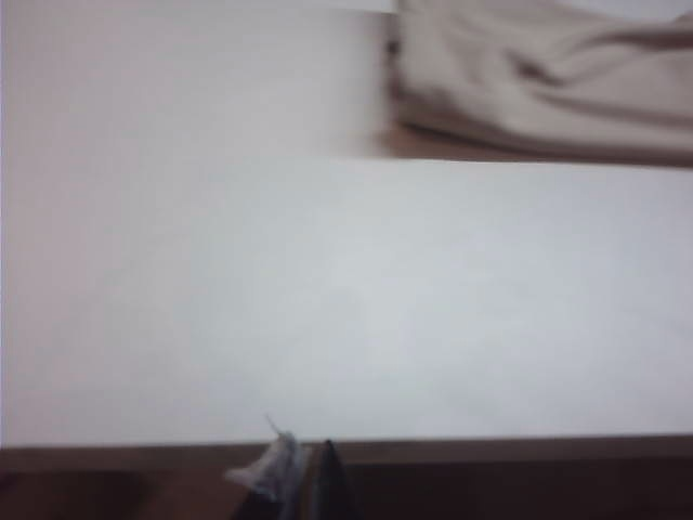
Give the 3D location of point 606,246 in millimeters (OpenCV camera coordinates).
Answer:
(138, -8, 272)

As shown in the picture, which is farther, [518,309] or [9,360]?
[518,309]

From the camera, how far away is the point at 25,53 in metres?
0.338

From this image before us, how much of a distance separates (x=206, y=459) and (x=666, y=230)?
0.273 metres

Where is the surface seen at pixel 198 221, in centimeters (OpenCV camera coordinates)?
(-8.1, -2.1, 25.4)

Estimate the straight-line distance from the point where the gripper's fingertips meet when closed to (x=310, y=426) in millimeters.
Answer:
99

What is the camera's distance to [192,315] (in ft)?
0.712

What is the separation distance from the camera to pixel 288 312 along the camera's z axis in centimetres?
22.3

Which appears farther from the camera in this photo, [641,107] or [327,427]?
[641,107]

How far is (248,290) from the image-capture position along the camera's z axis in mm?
229

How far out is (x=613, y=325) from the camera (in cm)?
23.6

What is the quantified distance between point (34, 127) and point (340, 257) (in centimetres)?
20.0

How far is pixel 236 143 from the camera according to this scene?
0.984 feet

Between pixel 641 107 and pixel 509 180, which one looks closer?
pixel 509 180

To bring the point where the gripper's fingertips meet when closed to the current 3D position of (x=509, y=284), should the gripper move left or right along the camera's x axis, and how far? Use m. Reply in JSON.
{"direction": "right", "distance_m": 0.086}

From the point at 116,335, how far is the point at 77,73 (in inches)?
8.53

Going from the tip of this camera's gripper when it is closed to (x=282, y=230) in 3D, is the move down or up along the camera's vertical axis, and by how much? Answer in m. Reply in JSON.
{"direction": "up", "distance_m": 0.054}

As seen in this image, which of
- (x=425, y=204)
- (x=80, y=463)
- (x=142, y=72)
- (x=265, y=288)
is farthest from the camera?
(x=142, y=72)

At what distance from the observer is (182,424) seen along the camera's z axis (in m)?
0.186

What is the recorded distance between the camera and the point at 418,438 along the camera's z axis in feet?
0.627

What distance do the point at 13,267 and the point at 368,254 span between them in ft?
0.540

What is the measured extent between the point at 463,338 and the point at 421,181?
110 millimetres

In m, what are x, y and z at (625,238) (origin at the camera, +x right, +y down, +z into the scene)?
(0.152, -0.013, 0.278)

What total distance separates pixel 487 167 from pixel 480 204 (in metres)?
0.037

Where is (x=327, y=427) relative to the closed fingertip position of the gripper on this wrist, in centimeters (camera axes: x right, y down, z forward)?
(-0.2, 2.6, 9.5)

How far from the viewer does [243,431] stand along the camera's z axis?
0.186 meters

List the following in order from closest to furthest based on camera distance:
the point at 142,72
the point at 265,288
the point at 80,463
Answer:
the point at 80,463
the point at 265,288
the point at 142,72
